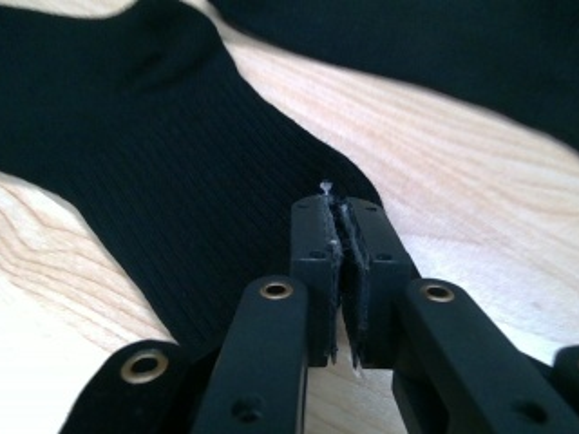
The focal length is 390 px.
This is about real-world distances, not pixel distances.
The spot at pixel x=123, y=37 from the spot at pixel x=512, y=100, distance? A rough figure will do. -> Somewhere around 159 mm.
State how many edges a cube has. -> A cube has twelve edges.
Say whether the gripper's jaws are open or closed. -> The gripper's jaws are closed, or very nearly so.
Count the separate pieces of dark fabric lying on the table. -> There are two separate pieces of dark fabric.
What's the camera depth reading for the spot at pixel x=123, y=37? A rough figure will do. -> Maybe 166 mm.
I'd like to know the distance between the spot at pixel x=491, y=225 and the spot at pixel x=391, y=297. A rough figure will do. -> They're about 69 mm apart.
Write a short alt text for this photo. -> Robot gripper over black socks on pale wood
What's the length of the vector from the ribbed fabric seen at x=100, y=109 to the spot at pixel x=2, y=288? A rough figure will do. -> About 67 mm apart.
